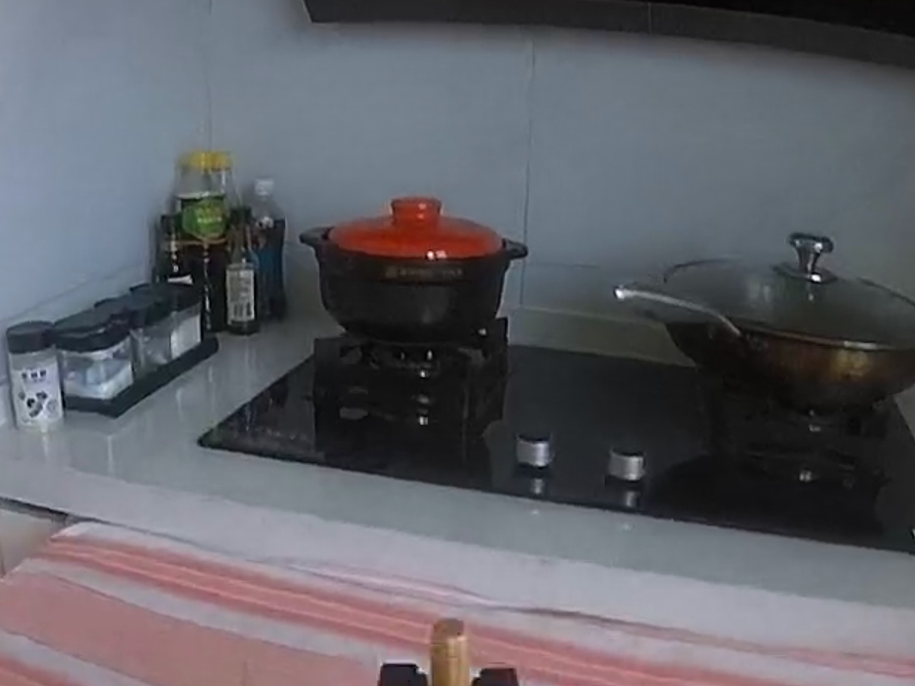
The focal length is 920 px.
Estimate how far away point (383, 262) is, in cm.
91.8
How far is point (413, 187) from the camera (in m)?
1.231
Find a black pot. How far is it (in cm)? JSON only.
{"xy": [412, 302], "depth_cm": 94.2}
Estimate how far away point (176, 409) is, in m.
0.983
